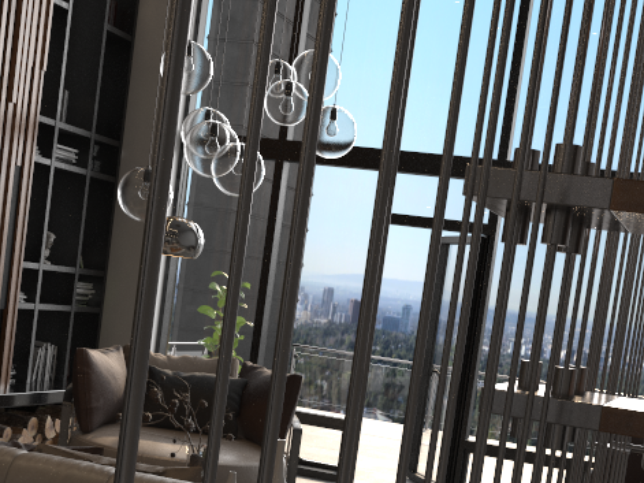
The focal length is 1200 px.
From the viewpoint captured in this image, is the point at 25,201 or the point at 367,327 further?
the point at 25,201

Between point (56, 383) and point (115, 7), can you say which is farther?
point (115, 7)

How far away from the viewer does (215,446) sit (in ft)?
1.86

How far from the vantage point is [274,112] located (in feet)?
16.5

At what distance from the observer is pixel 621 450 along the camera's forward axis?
2.41m

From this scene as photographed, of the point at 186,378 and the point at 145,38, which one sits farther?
the point at 145,38

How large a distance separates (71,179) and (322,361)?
7.73ft

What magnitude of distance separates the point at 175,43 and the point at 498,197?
79cm

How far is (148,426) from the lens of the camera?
7.50m

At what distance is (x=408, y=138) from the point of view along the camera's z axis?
917 cm

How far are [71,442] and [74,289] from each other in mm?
2331

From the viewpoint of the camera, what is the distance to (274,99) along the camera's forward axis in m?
5.01

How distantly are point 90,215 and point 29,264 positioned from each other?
1.18m

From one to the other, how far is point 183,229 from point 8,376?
2.26m

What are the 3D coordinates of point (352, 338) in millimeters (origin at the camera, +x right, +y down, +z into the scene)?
(231, 747, 9186)

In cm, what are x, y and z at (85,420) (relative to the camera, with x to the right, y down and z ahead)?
(-140, 106, 700)

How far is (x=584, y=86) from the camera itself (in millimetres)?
8785

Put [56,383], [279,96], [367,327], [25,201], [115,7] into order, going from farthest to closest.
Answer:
[115,7] > [56,383] > [25,201] > [279,96] > [367,327]

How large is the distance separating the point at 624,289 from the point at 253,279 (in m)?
7.60

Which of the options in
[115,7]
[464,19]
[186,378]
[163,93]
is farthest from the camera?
[115,7]

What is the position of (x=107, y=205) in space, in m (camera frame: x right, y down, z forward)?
(-1.71, -0.27, 9.60)

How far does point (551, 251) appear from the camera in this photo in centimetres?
118

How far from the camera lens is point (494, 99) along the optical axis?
84 cm
